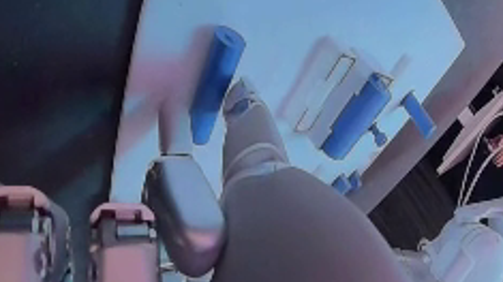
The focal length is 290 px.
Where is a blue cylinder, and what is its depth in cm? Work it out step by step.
Pixel: (362, 110)
Endpoints: (330, 156), (383, 79)
Apparent size = √((383 - 330)² + (156 - 79)²) = 93 px
Real size ≈ 6.2 cm
Depth = focal length · real size / apparent size = 290 · 6.2 / 93 = 19.3 cm
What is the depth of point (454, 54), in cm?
29.2
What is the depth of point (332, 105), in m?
0.19
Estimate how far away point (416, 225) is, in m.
1.74
